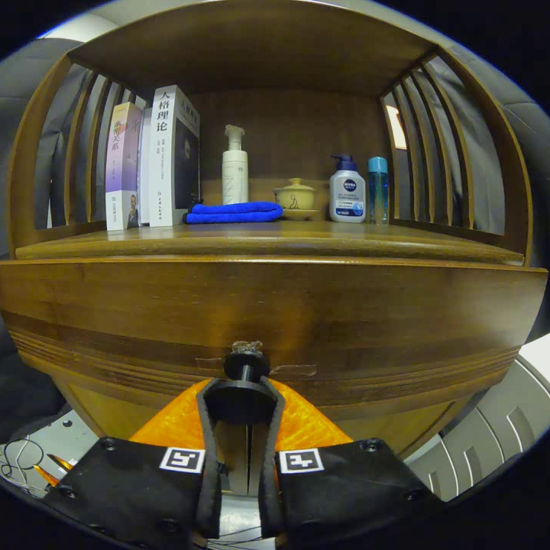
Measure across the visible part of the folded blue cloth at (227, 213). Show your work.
Real size ~ 13.5 cm
Edges: (185, 215), (282, 211)
Size in pixels = sqrt((282 - 185)**2 + (215 - 211)**2) = 97 px
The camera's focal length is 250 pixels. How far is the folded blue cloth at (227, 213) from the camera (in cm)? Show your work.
Distance from the camera = focal length * real size / size in pixels = 250 * 13.5 / 97 = 34.8 cm
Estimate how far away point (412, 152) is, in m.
0.307
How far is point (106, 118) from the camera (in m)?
0.276
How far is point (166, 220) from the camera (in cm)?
30.9
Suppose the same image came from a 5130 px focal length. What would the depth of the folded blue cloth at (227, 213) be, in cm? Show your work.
Distance from the camera = focal length * real size / size in pixels = 5130 * 13.5 / 97 = 714.0 cm
